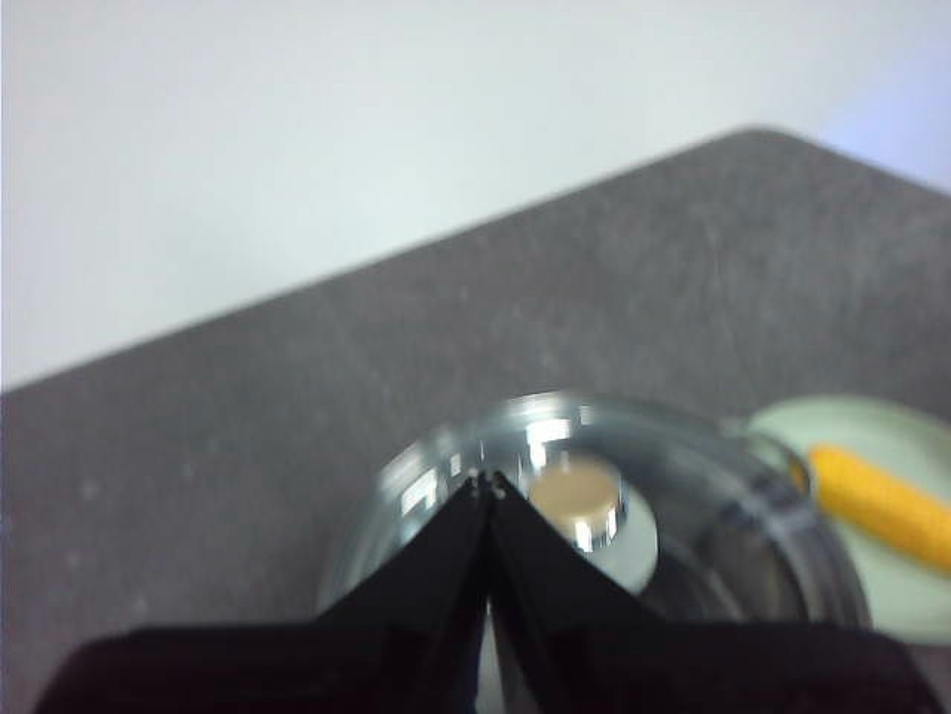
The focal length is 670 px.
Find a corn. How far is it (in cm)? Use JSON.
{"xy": [884, 507], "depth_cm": 46.2}
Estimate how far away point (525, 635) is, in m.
0.085
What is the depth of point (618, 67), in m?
0.850
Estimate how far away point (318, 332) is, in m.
0.727
